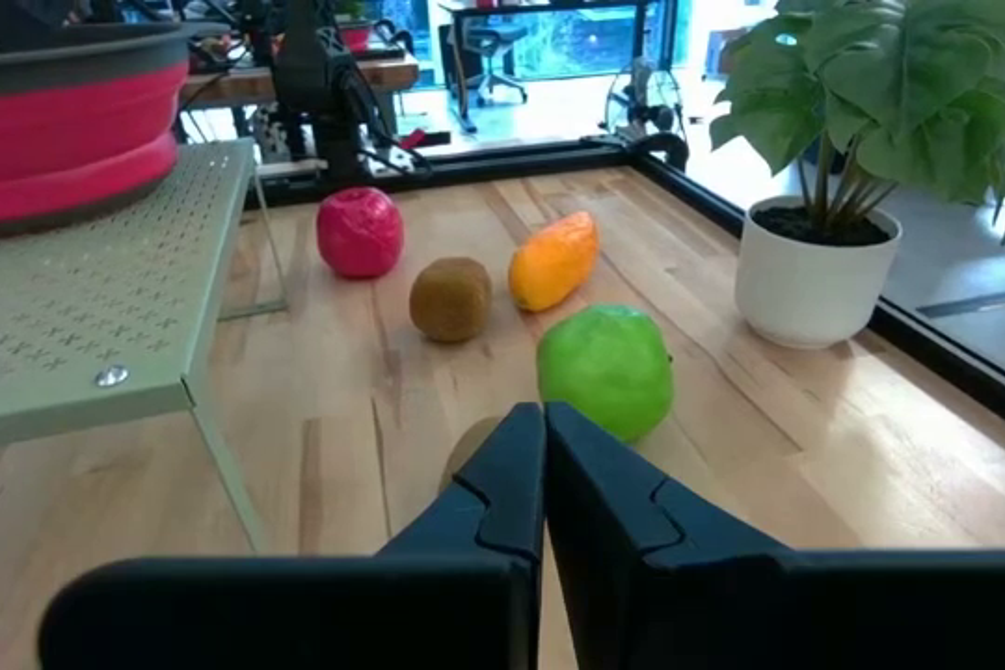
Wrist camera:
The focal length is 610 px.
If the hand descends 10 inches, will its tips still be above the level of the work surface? No.
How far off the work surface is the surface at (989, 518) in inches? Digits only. 0.0
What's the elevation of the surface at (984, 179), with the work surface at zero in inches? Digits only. 5.6
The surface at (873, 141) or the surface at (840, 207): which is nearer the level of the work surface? surface at (840, 207)
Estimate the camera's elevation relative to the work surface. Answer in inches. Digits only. 9.6
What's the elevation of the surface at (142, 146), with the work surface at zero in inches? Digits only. 6.5
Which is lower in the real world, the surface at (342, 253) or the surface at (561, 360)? surface at (342, 253)
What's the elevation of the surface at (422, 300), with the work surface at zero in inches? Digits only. 1.5
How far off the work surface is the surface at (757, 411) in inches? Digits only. 0.0
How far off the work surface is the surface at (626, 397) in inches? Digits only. 1.9
